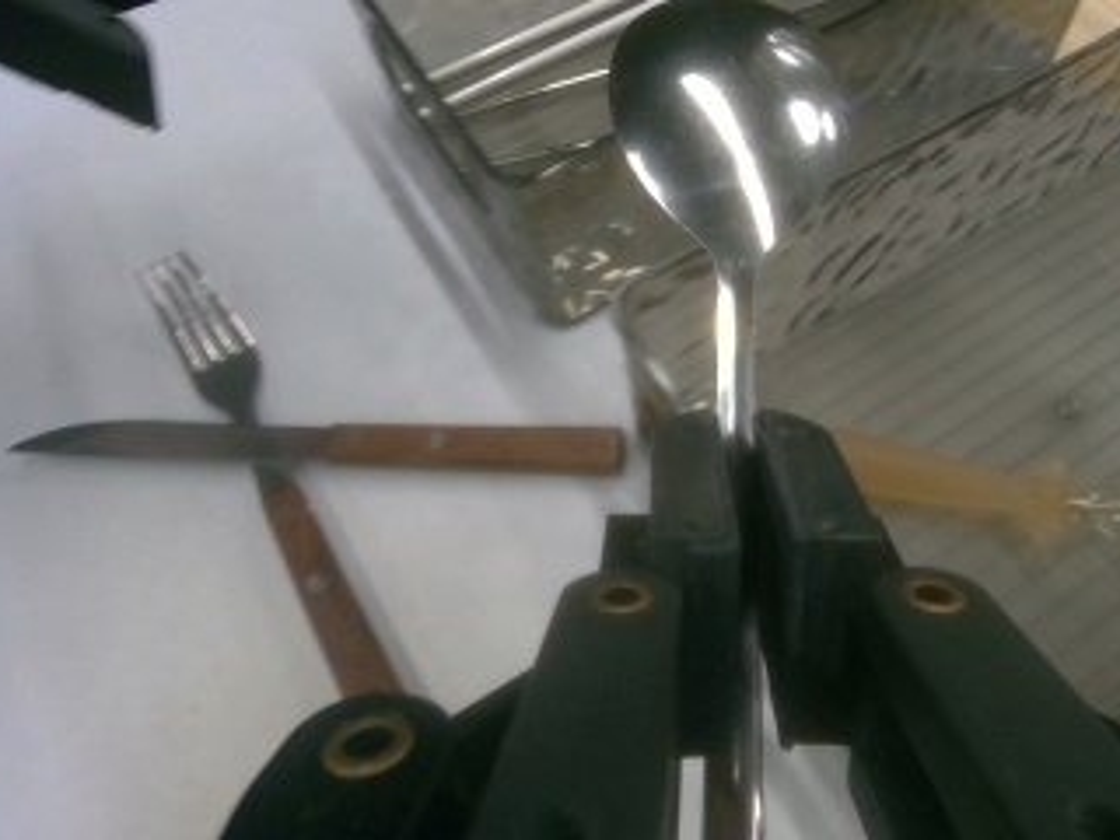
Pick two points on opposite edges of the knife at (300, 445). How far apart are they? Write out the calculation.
Real size ≈ 20.8 cm
Endpoints: (29, 440), (621, 452)
Size in pixels = sqrt((621 - 29)^2 + (452 - 440)^2) = 592 px
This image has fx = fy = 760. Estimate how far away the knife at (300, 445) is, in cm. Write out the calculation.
Depth = focal length * real size / size in pixels = 760 * 20.8 / 592 = 26.7 cm
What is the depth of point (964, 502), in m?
0.231
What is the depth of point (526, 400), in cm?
26.7
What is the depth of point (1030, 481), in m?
0.229
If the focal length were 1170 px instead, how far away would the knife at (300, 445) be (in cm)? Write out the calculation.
Depth = focal length * real size / size in pixels = 1170 * 20.8 / 592 = 41.1 cm
